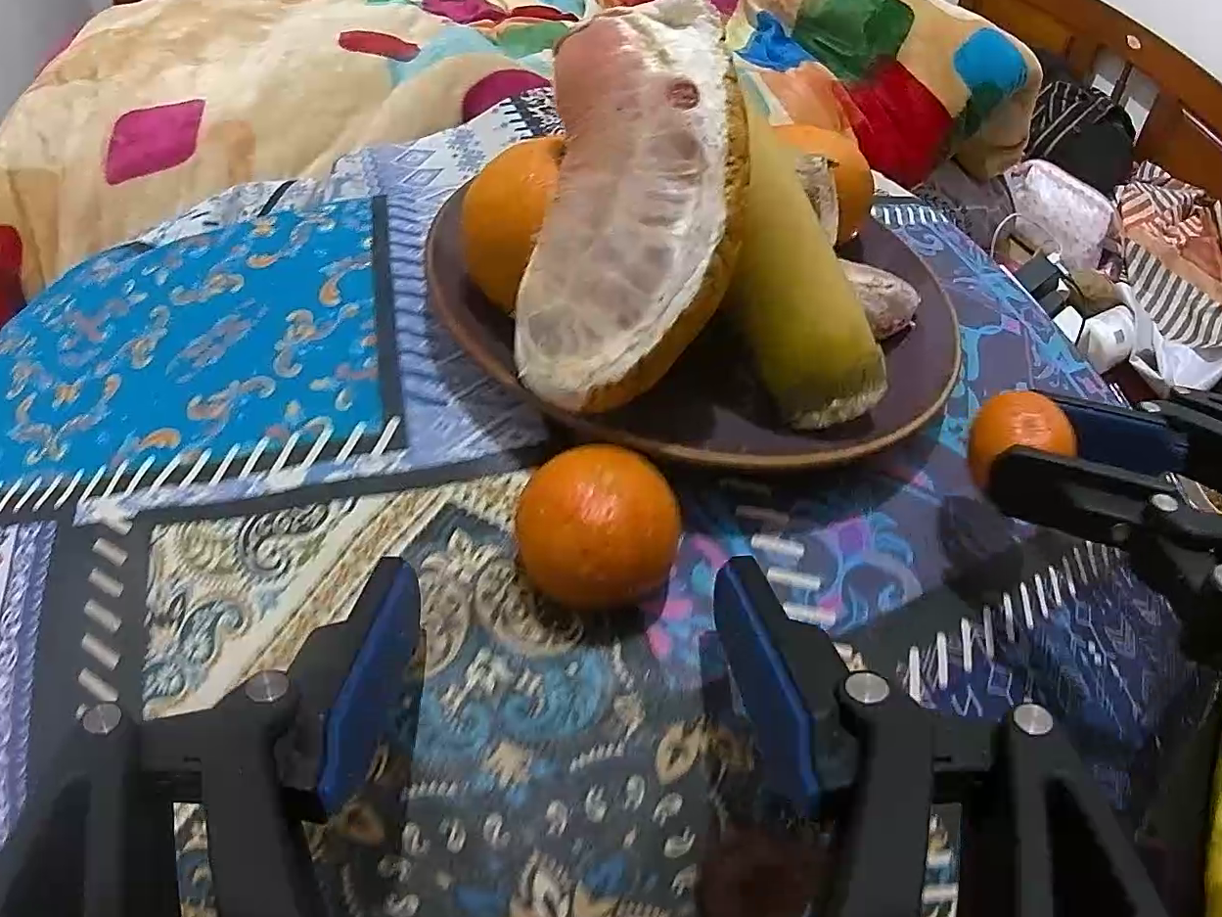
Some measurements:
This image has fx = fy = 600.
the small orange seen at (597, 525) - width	3.5 cm
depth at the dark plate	16.4 cm
